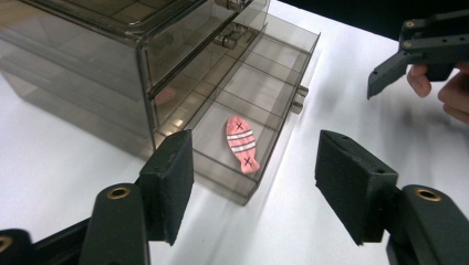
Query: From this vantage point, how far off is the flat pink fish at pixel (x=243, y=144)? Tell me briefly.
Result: Looking through the camera, the flat pink fish at pixel (x=243, y=144) is about 19.8 centimetres away.
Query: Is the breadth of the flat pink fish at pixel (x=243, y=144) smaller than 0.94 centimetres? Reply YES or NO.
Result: NO
